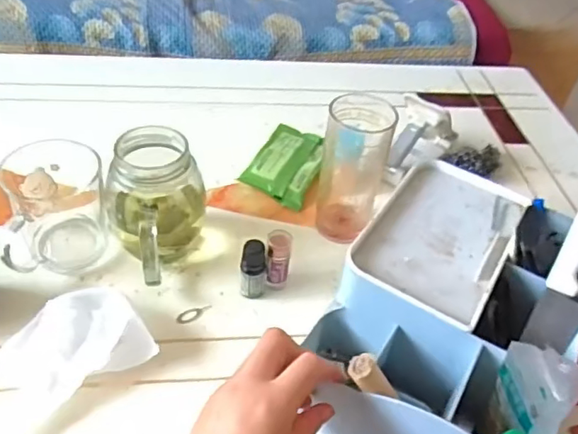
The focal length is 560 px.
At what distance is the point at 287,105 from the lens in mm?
765

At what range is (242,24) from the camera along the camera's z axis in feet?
3.896

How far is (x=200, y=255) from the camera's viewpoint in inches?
22.52

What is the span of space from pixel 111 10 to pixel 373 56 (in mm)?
563

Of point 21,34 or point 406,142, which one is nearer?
point 406,142

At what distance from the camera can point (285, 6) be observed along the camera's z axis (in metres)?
1.260

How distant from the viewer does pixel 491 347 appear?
386 mm

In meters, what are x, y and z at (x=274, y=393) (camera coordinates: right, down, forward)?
(-0.009, 0.107, 0.337)

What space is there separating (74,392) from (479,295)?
32.4cm

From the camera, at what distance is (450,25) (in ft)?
4.065

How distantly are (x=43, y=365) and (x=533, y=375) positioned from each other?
364 millimetres

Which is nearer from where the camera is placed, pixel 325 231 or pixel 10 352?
pixel 10 352

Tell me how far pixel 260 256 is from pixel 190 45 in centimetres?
78.5

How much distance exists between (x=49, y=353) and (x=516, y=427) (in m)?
0.355

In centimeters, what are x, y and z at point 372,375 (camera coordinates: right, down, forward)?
(5.5, 10.4, 36.4)

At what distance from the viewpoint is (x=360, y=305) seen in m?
0.440

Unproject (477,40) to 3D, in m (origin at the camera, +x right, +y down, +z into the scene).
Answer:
(0.424, -0.398, 1.252)

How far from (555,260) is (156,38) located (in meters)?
0.962

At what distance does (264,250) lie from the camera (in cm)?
50.9

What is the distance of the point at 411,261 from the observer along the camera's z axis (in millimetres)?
446

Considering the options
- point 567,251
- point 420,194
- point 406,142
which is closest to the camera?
point 567,251

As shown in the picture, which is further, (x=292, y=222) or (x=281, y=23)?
(x=281, y=23)

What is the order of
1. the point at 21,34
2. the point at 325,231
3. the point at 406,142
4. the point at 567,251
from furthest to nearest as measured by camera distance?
the point at 21,34 → the point at 406,142 → the point at 325,231 → the point at 567,251
